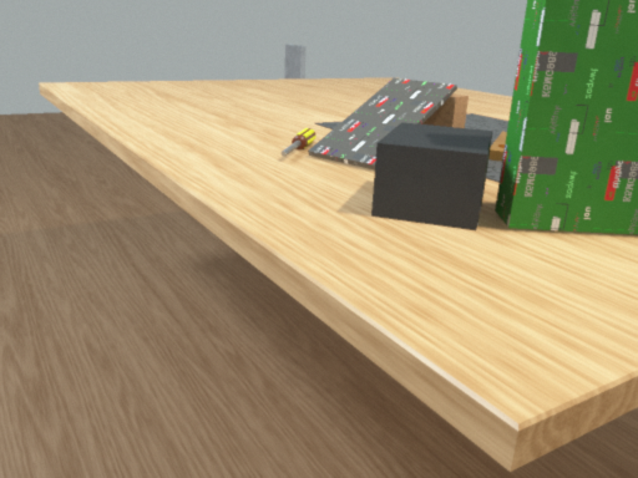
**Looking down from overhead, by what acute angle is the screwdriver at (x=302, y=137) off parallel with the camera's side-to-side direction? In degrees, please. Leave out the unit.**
77

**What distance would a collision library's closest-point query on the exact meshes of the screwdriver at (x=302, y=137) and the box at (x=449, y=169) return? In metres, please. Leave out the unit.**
0.154

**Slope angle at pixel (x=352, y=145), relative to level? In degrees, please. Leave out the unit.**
23

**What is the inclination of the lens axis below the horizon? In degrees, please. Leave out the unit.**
20

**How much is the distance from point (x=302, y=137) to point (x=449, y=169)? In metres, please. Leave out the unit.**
0.328

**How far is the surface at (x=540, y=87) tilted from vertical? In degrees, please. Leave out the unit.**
0

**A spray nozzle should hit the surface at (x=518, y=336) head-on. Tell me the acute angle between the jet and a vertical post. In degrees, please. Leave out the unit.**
0

